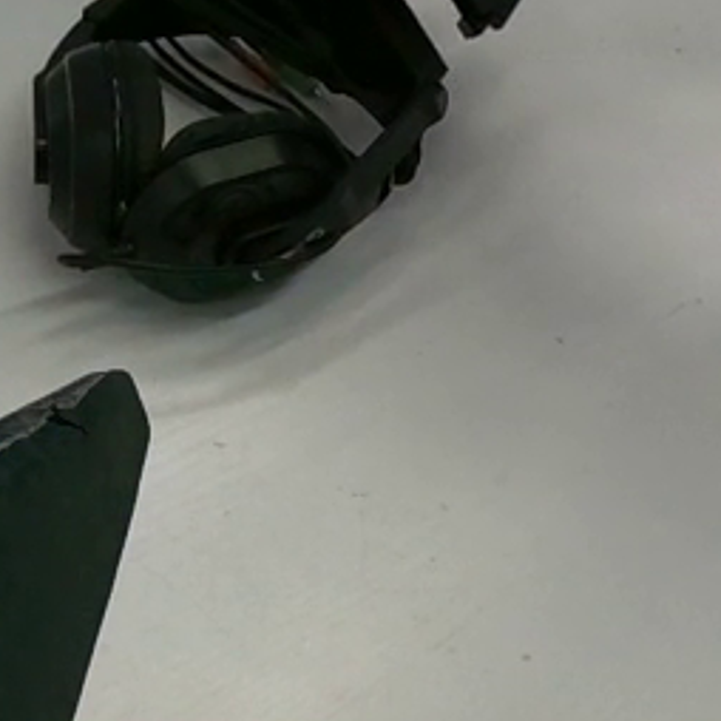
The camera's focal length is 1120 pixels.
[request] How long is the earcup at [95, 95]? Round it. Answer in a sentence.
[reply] At full length, the earcup at [95, 95] measures close to 8 cm.
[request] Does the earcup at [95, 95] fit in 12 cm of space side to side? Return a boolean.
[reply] true
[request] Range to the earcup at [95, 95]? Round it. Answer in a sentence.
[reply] As far as I can tell, the earcup at [95, 95] is 42 cm from the camera.
